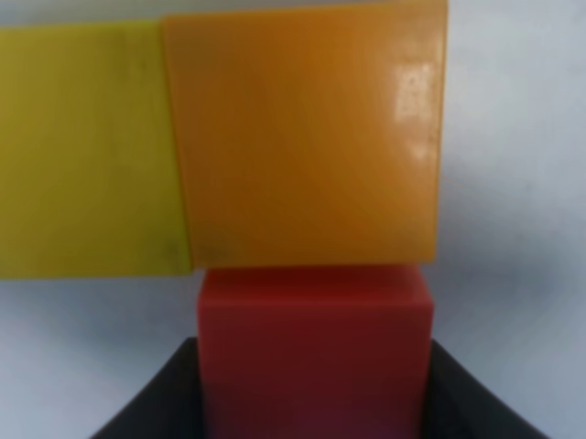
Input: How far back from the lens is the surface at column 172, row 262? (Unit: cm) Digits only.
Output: 9.5
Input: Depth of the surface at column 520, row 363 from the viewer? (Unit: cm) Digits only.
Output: 14.8
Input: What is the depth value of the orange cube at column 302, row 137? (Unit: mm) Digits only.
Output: 85
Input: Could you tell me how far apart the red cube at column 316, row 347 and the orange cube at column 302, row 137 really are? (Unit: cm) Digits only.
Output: 3.8
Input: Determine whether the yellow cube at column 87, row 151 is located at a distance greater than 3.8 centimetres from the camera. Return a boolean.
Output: true
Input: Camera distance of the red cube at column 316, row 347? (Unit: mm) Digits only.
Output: 99
